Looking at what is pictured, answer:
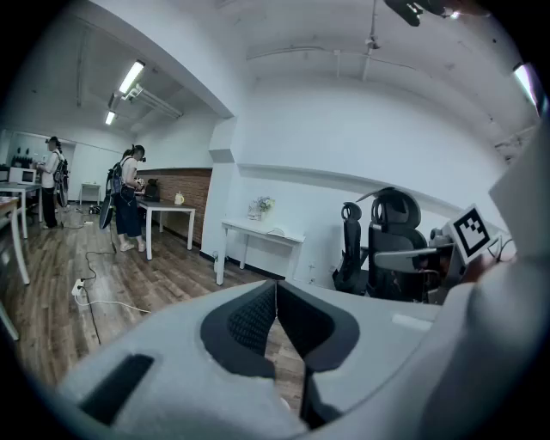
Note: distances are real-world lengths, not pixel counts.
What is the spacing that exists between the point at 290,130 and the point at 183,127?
2514mm

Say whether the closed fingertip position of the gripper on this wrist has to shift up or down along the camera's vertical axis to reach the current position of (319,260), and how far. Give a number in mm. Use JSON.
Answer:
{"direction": "down", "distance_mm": 481}

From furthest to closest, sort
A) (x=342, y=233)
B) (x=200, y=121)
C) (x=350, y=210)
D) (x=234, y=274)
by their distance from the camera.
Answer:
(x=200, y=121), (x=234, y=274), (x=342, y=233), (x=350, y=210)

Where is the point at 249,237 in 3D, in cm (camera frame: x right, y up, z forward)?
(-36.4, -27.8, 179.7)

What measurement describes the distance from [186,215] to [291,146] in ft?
7.419

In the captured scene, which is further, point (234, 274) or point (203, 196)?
point (203, 196)

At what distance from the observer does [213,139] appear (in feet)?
5.231

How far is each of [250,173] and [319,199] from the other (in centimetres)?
102.3

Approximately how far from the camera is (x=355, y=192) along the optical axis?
1.402 m

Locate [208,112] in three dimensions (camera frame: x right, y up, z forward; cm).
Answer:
(-131.5, 208.4, 195.6)

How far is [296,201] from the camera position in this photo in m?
1.606

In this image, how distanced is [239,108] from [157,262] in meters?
2.448

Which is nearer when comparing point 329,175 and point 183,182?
point 329,175

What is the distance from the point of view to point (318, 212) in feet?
5.023

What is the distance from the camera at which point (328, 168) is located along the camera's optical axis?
4.404ft

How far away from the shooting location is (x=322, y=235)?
1.515 metres

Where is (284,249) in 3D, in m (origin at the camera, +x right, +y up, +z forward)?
(0.113, -0.414, 1.658)

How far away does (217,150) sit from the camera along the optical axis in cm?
158.0

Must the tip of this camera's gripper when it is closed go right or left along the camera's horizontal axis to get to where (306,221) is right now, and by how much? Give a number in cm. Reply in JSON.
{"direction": "right", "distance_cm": 37.4}

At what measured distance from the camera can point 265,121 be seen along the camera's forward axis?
1558 mm

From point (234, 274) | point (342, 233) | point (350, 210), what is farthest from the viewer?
point (234, 274)

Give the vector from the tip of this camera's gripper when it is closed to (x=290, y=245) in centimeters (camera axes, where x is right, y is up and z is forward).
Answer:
(11.3, -17.2, 93.9)

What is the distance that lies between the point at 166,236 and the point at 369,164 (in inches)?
140.88

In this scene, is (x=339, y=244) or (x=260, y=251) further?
(x=260, y=251)

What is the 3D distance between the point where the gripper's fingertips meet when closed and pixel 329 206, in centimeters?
153.9

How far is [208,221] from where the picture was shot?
1.799 metres

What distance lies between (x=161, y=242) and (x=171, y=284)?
1.262 meters
